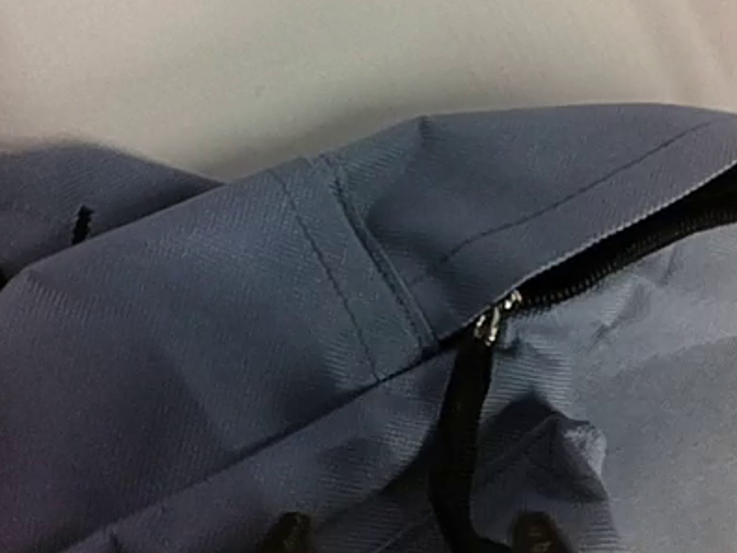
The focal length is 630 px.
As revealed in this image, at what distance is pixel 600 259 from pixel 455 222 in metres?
0.034

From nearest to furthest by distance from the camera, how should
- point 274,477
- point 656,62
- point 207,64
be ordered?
point 274,477
point 207,64
point 656,62

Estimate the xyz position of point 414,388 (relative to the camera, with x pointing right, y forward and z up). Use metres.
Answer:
(0.010, 0.136, -0.024)

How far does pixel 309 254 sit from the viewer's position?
0.449ft

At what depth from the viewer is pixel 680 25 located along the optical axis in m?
0.215

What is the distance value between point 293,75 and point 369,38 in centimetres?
2.6

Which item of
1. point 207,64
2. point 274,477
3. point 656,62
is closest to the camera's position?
point 274,477

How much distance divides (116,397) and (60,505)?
1.01 inches

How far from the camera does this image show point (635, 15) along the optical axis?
207mm

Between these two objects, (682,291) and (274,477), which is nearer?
(274,477)

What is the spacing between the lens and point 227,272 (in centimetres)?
13.0

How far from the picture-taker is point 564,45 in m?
0.196

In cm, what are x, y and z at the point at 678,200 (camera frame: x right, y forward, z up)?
(6.6, 12.3, 1.5)

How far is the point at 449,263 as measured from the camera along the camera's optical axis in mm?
138

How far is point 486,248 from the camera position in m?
0.135

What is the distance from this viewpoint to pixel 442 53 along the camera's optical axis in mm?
180

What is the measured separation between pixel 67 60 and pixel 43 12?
0.051 ft

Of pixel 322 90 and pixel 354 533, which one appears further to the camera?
pixel 322 90

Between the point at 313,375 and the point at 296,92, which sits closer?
the point at 313,375

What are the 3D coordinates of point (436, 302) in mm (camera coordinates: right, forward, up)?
(15, 139, -6)

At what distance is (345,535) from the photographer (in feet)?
0.424

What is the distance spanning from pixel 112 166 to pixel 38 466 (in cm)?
7.1
